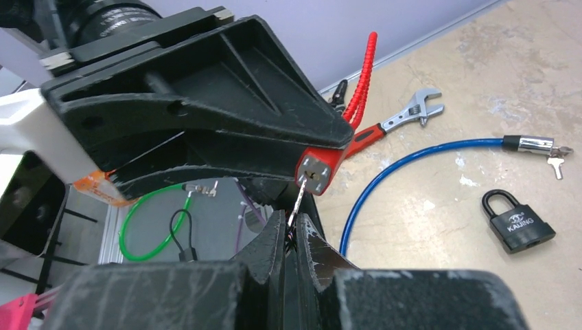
Q: How wide must the gripper open to fit around the black padlock near <518, 226>?
A: 0.056 metres.
Q: What would the black padlock near <518, 226> measure tip to tip?
A: 0.088 metres.
